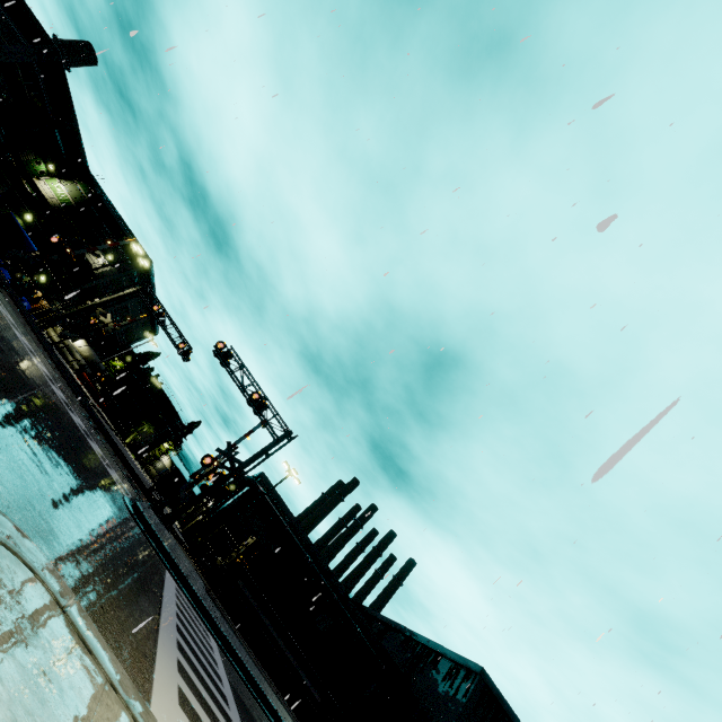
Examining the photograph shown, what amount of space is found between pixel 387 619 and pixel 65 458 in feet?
200

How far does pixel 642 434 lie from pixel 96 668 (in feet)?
10.8

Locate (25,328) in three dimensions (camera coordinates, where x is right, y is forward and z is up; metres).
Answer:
(-19.25, 20.70, 1.84)

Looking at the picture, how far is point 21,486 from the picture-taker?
413 cm

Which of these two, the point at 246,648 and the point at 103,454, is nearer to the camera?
the point at 103,454

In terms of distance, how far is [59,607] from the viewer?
2.36 metres

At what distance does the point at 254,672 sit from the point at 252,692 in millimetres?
2504

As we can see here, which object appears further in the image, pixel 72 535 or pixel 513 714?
pixel 513 714

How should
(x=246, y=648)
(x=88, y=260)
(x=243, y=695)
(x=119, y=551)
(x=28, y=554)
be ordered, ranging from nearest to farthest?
(x=28, y=554) < (x=119, y=551) < (x=243, y=695) < (x=246, y=648) < (x=88, y=260)

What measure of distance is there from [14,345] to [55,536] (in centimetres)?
1061

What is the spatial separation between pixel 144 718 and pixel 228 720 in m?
5.64

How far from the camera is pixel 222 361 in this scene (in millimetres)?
25406

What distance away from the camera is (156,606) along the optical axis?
6746mm

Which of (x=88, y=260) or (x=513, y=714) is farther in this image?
(x=88, y=260)

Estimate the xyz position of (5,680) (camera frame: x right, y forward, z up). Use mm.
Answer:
(-1483, 1504, -1332)

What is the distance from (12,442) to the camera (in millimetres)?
4863

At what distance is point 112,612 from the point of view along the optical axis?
430 centimetres

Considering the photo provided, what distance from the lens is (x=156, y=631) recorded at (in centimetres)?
562

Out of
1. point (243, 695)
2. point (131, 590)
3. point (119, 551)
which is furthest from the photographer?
point (243, 695)

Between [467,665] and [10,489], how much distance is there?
5051 centimetres

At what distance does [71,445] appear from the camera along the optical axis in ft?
31.2

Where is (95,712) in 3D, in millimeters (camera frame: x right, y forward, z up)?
(-1458, 1981, -1929)

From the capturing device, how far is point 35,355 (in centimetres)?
1596
